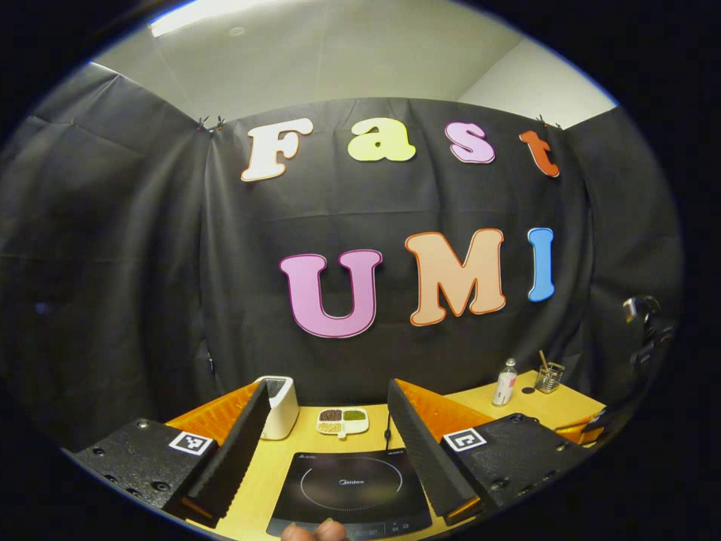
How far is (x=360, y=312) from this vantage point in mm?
696

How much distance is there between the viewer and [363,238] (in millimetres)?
690

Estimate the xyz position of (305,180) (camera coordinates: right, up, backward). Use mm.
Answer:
(-168, 327, -702)

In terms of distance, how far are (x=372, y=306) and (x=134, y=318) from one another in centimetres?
67.8

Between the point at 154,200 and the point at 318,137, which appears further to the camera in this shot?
the point at 318,137

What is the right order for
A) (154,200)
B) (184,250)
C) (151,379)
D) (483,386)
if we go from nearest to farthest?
(151,379), (154,200), (184,250), (483,386)

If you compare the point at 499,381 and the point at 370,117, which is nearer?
the point at 499,381

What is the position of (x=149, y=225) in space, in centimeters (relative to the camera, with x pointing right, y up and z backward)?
(-60.0, 15.4, -48.3)

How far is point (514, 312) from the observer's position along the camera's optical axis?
0.687 m

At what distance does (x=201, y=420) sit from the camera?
73 millimetres

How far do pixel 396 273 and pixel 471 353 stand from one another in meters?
0.406

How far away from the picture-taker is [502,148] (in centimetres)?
67.2

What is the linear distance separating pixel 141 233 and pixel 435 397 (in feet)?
2.480

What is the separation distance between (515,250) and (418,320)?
0.420m

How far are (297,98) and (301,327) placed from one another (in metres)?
1.064

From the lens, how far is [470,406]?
59.8 centimetres

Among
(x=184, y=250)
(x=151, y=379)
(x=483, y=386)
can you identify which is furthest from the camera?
(x=483, y=386)

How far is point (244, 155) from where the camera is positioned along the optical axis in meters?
0.724

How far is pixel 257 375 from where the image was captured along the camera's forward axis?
2.368 ft

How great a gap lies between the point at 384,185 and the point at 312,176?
23.0 cm

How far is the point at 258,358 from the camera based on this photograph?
72.0 cm

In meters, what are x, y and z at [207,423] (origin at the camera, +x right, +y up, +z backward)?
(-0.067, -0.082, -0.072)

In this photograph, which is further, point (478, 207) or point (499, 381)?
point (478, 207)
